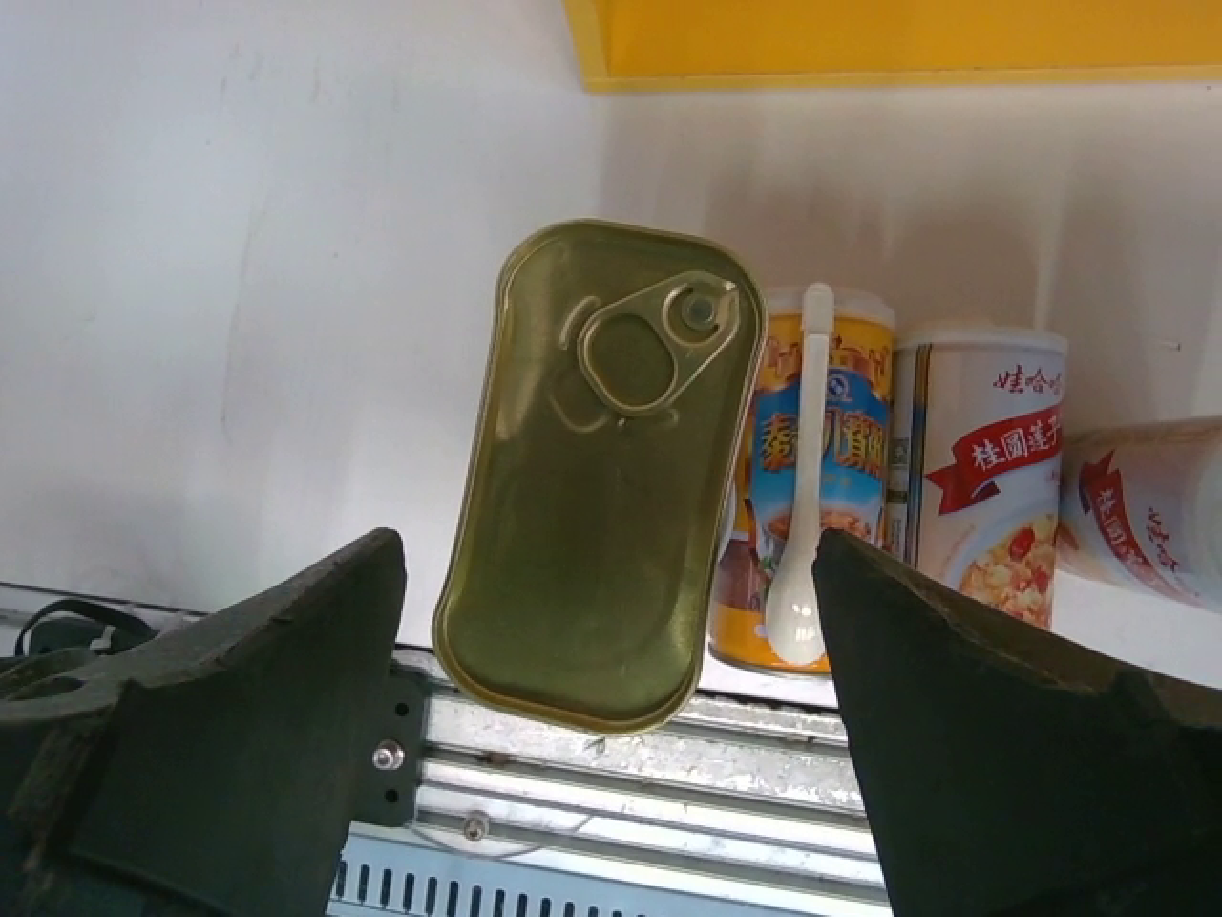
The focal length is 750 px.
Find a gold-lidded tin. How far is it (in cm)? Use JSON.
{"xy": [569, 616], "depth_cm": 15.1}
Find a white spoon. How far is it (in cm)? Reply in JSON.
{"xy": [791, 610], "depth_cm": 26.3}
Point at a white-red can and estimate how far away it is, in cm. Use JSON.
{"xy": [974, 482], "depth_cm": 26.9}
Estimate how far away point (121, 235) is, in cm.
37.1
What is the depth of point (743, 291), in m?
0.15
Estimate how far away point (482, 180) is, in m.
0.35
